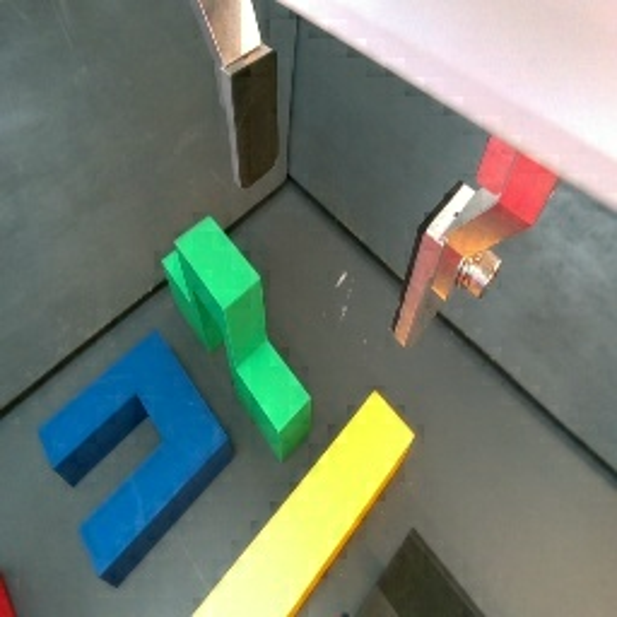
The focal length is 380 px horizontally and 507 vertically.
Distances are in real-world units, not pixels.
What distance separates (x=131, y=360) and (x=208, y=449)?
0.09 m

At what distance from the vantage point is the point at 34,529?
269 mm

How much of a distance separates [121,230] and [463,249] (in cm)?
31.9

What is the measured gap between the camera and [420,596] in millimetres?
232

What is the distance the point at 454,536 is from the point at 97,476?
26.8 cm

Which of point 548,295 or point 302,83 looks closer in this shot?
point 548,295

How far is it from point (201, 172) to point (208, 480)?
0.23 metres

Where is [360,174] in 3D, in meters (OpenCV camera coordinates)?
(0.061, -0.106, 0.391)

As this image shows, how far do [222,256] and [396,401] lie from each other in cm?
16.9

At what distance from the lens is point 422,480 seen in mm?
286

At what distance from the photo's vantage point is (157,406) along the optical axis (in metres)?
0.28

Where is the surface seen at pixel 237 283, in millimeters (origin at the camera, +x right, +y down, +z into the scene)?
(-41, -14, 245)

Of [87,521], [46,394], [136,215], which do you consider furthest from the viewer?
[136,215]

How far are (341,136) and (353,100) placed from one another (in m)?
0.03

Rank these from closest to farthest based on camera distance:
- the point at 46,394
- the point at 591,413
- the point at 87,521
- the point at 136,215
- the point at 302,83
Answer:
the point at 87,521 → the point at 591,413 → the point at 46,394 → the point at 136,215 → the point at 302,83

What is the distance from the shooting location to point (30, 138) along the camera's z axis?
303 millimetres

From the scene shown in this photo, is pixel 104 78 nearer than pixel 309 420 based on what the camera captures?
No

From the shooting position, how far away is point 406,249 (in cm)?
36.7

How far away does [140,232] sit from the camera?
353mm

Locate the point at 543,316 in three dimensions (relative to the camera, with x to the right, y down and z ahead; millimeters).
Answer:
(199, 4, 307)

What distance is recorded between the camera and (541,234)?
1.012 feet

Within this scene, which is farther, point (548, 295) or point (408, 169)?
point (408, 169)

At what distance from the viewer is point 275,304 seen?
0.36m
